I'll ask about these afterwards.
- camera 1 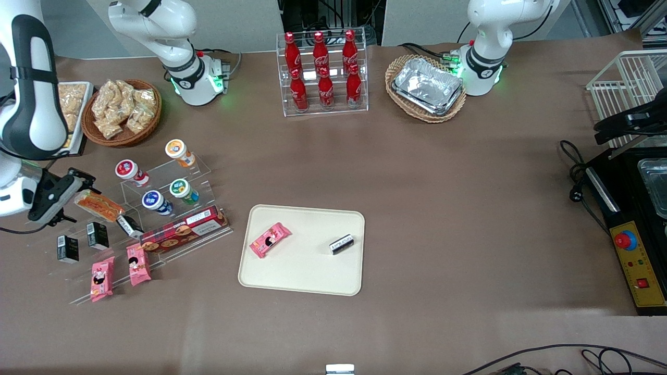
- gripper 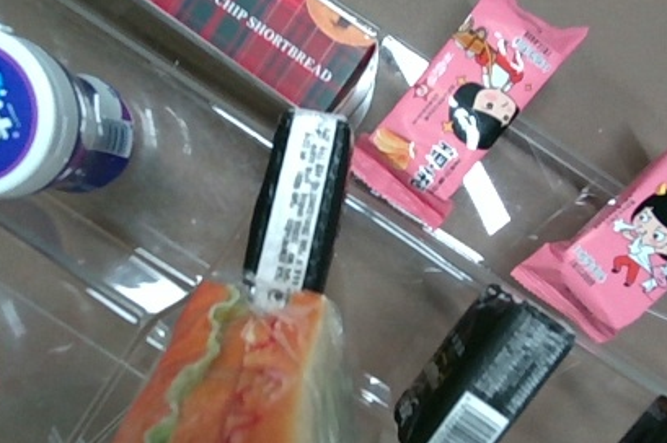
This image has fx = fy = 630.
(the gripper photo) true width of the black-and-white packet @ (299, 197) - 1.2 in
